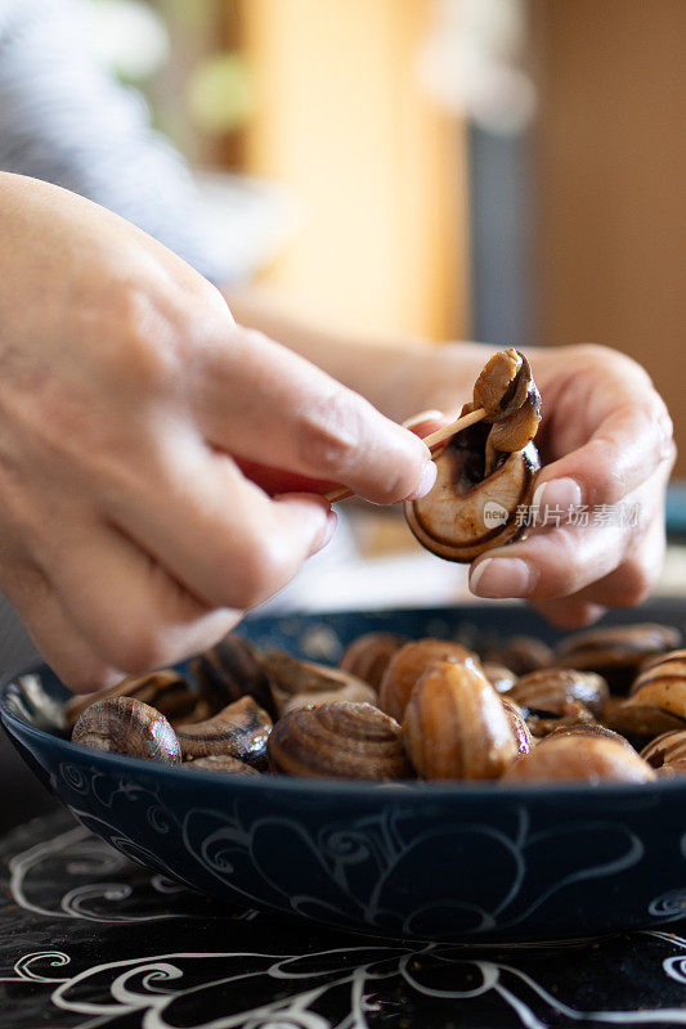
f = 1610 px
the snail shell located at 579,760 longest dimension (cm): 3.1
